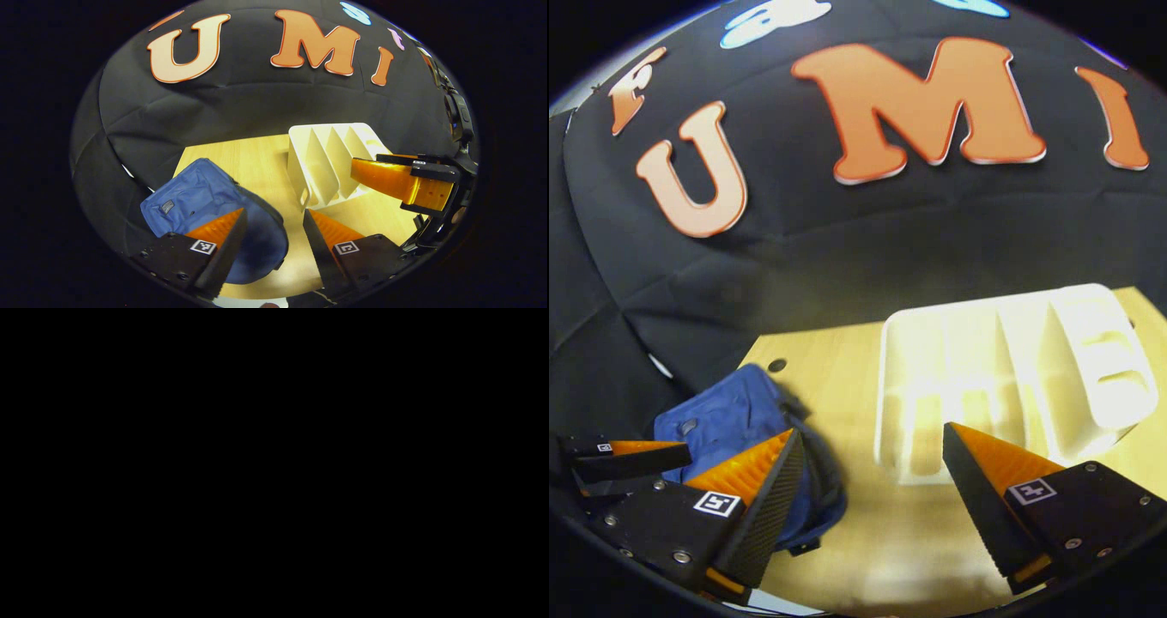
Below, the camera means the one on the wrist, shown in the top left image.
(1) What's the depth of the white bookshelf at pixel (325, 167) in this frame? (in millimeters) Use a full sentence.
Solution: The depth at the white bookshelf at pixel (325, 167) is 385 mm.
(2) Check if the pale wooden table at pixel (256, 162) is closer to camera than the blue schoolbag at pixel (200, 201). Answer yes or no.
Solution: no
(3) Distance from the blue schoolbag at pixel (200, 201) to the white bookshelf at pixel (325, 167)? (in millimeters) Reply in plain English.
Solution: Straight-line distance, the white bookshelf at pixel (325, 167) to the blue schoolbag at pixel (200, 201): 371 mm.
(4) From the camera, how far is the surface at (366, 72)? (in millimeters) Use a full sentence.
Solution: The picture puts the surface at (366, 72) at a depth of 410 mm.
